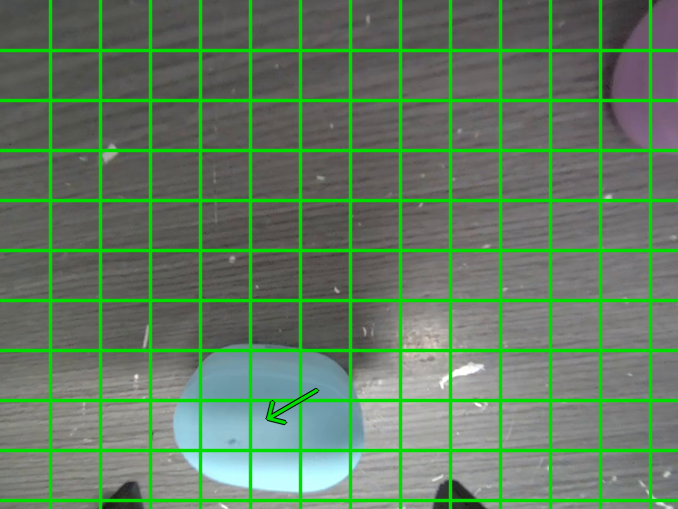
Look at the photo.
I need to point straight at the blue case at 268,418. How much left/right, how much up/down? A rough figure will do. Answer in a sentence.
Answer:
The alignment correction needed for the blue case at 268,418 in the end effector's frame is 0.01 m left and 0.01 m up.
